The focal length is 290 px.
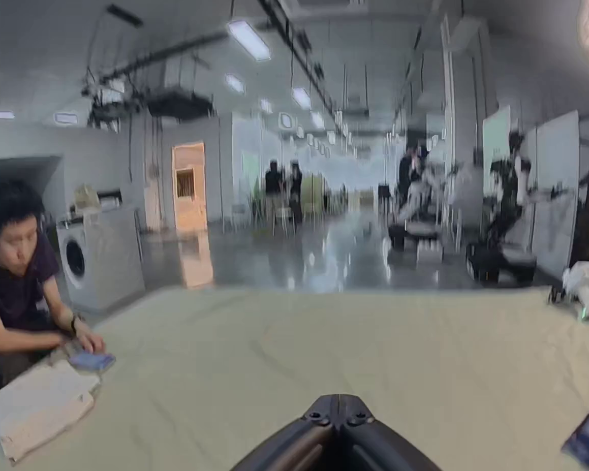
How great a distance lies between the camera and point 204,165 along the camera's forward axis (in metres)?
7.144

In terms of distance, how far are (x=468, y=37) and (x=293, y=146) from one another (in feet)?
16.260

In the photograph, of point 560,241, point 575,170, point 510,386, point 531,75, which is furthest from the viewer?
point 531,75

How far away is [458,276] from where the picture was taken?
260.8 centimetres

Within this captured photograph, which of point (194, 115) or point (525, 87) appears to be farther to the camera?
point (194, 115)

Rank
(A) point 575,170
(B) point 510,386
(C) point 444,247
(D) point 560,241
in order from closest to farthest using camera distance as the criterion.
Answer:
(B) point 510,386 → (A) point 575,170 → (D) point 560,241 → (C) point 444,247

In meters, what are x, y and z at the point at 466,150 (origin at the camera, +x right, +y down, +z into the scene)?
(3.387, -1.860, 5.003)

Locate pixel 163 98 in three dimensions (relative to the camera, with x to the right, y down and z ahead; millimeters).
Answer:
(-3048, -3159, 5805)

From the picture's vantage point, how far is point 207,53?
595.2 centimetres

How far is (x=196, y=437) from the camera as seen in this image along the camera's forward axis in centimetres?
37.3

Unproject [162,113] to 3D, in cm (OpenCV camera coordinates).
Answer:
(-329.6, -305.7, 638.2)

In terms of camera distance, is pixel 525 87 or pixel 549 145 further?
pixel 525 87

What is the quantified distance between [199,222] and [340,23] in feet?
19.116

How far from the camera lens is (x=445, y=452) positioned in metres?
0.291

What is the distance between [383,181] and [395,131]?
1320 millimetres

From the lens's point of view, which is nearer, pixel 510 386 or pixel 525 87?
pixel 510 386

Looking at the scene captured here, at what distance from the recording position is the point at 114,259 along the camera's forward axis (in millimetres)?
2208

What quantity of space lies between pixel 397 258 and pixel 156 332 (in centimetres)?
319.0

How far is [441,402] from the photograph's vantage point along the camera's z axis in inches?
15.76

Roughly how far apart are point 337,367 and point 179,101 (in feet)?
23.149

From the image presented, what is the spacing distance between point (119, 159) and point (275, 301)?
758.8cm

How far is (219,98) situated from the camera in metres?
6.878

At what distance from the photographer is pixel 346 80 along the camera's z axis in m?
6.789
